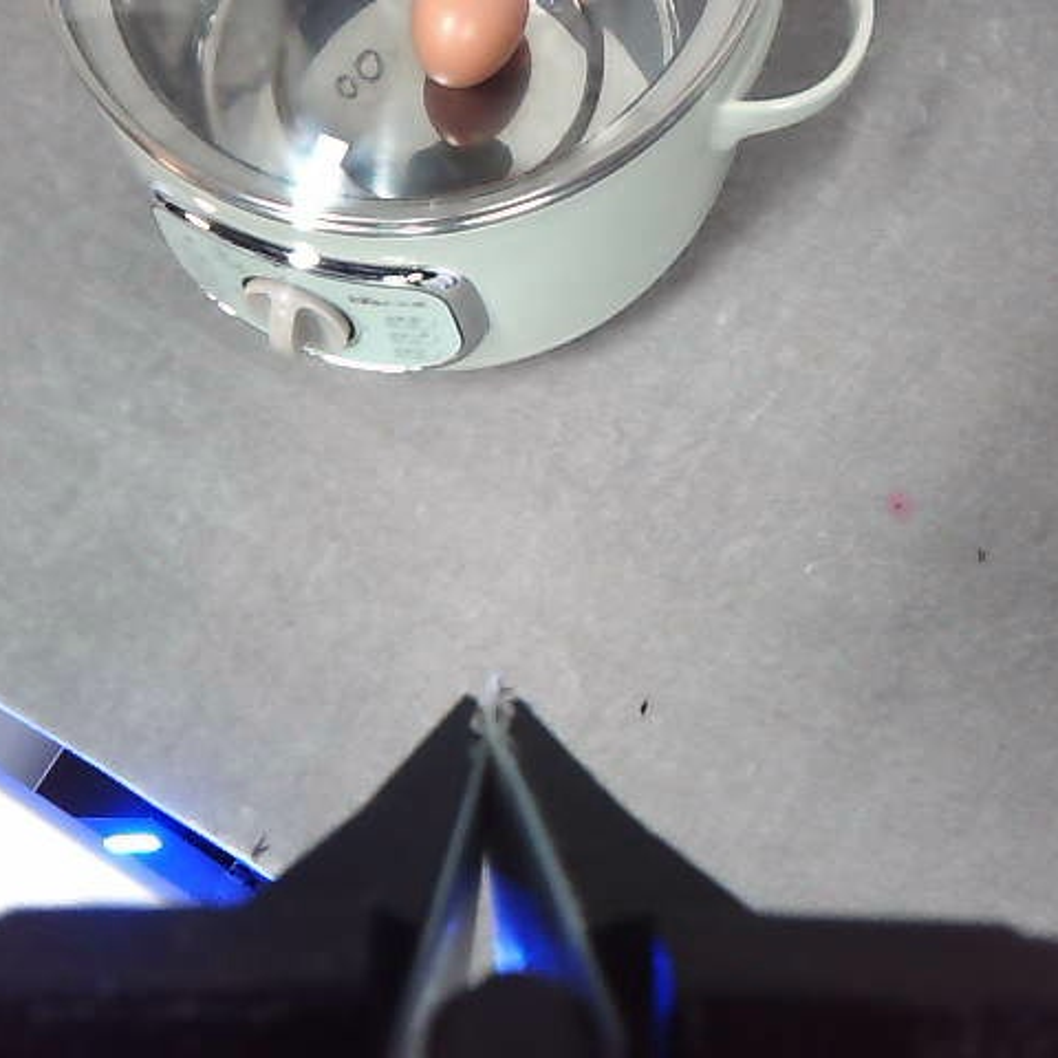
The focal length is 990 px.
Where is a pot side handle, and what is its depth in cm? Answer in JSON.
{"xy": [739, 120], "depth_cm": 31.7}
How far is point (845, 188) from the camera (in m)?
0.433
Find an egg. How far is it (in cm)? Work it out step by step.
Pixel: (466, 38)
Edge pixels: (415, 44), (516, 44)
Apparent span = 516 − 415 = 101 px
Physical span ≈ 3.9 cm
Distance = focal length × physical span ÷ apparent span = 990 × 3.9 ÷ 101 = 38.2 cm
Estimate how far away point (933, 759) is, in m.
0.386
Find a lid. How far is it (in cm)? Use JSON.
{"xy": [298, 111], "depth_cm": 42.4}
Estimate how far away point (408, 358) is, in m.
0.365
